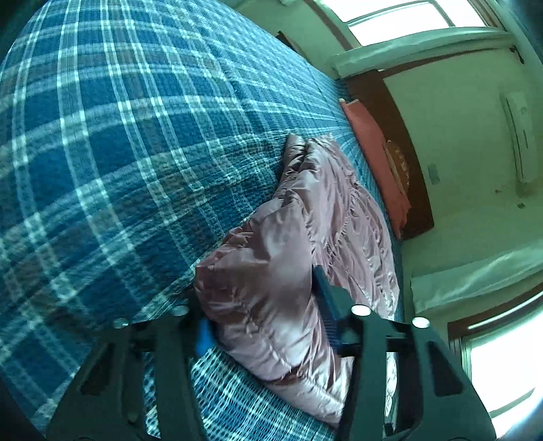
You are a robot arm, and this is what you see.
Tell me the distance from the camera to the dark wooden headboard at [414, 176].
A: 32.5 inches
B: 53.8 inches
B: 53.8 inches
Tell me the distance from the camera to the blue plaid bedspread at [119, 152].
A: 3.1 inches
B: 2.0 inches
A: 3.1 inches
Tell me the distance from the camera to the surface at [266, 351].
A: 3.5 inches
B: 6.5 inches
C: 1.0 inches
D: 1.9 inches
A: 3.5 inches
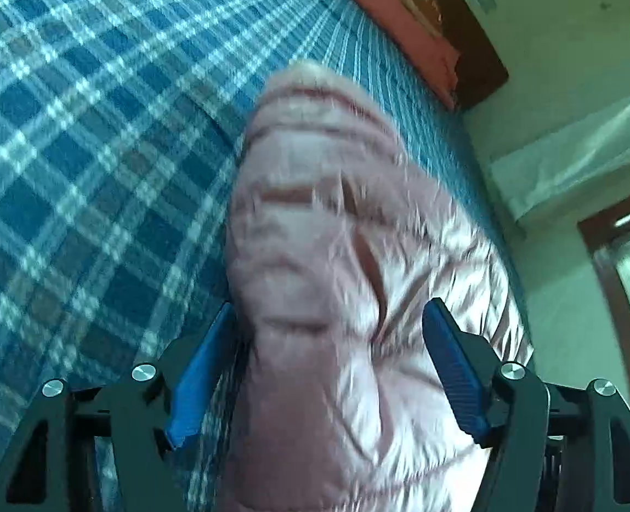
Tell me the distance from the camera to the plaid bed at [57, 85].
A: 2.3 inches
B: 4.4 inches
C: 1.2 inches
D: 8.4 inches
B: 4.4 inches
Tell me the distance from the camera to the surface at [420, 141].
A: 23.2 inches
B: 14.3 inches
A: 23.2 inches
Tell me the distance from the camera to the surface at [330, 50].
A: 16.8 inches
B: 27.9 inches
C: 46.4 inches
A: 16.8 inches
